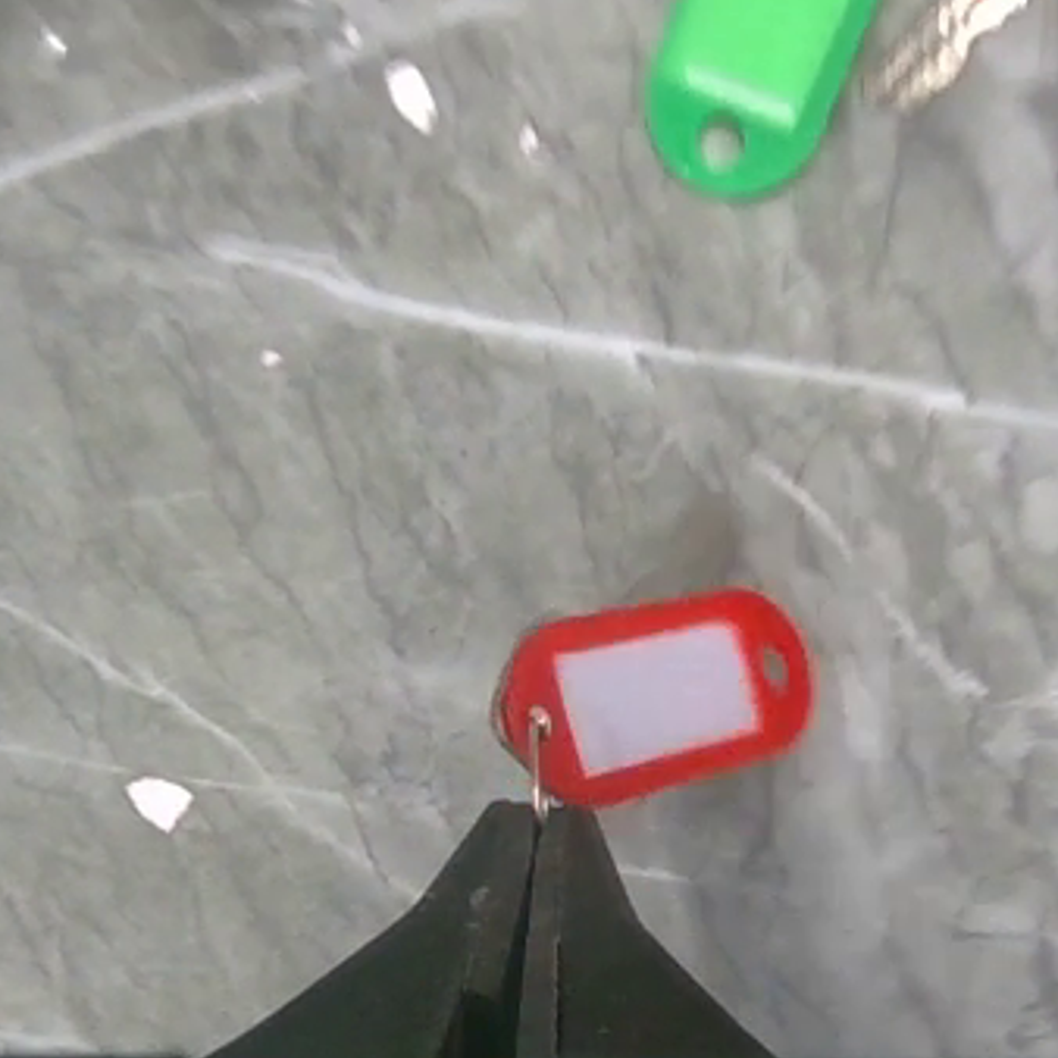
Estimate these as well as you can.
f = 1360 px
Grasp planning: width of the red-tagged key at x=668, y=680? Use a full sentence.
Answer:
From the image, the width of the red-tagged key at x=668, y=680 is estimated at 0.9 inches.
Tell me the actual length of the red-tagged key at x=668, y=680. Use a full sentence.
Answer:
The real-world length of the red-tagged key at x=668, y=680 comes to approximately 1.6 inches.
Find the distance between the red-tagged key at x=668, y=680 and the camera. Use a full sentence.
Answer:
Looking through the camera, the red-tagged key at x=668, y=680 is about 6.3 inches away.
